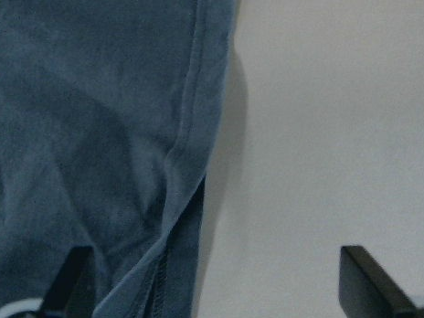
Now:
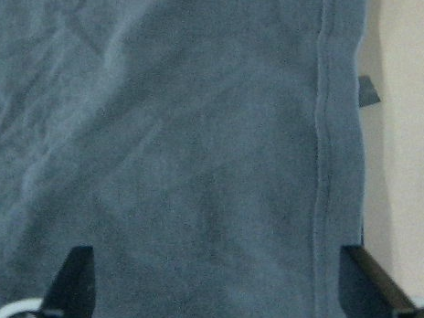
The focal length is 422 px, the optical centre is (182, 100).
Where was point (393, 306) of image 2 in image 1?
on the gripper
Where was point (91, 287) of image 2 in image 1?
on the gripper
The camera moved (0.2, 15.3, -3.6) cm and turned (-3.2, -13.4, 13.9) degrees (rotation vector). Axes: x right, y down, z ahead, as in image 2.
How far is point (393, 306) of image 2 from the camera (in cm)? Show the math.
In image 1: it moves with the camera, so can't triangulate
Depth by eye: about 10.8 cm
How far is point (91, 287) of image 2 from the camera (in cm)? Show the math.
In image 1: it moves with the camera, so can't triangulate
Depth by eye: about 13.9 cm
